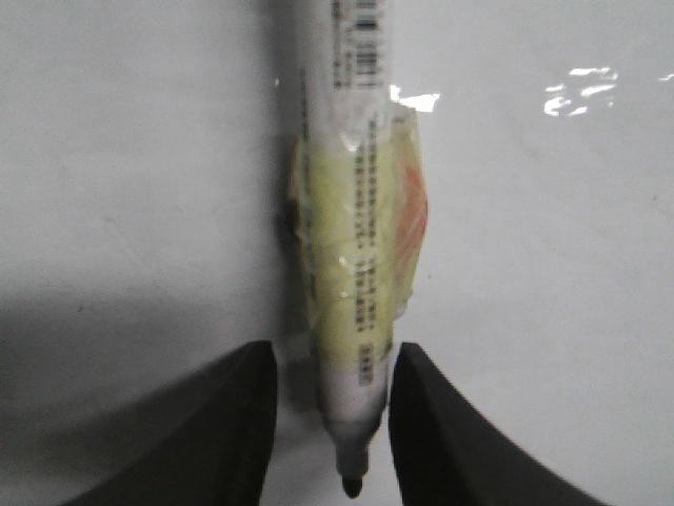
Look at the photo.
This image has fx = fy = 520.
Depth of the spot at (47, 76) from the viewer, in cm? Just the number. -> 9.5
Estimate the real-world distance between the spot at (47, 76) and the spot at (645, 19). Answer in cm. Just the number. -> 12.2
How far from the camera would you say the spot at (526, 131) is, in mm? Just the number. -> 116
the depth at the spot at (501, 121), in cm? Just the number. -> 11.4
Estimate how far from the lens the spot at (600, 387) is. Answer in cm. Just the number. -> 14.8
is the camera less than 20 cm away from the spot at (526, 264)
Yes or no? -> yes
